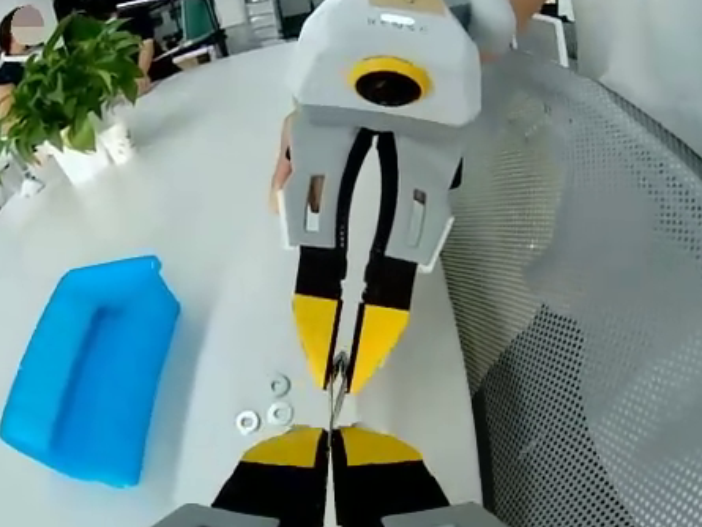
Could you estimate how far the surface at 343,442 is from the camera?
It's roughly 9.4 cm from the lens.
Find the real distance, not the image one, between the surface at 333,333 and the surface at 447,19.
Straight line: 13.3 cm.
I need the depth offset of the surface at 526,101 relative to the surface at 333,333, please.
I'd say 6.2 cm.
Range to the surface at 461,18?
I'd say 9.3 cm.
depth check: the surface at 136,396 vs the surface at 447,19, which is farther
I think the surface at 136,396.
Find the depth of the surface at 330,275.
It's about 14.6 cm away.
What's the as-the-crow-flies distance from the surface at 136,396 to the surface at 526,101?
34.7 cm
The surface at 343,442 from the surface at 330,275, distance?
About 7.3 cm.
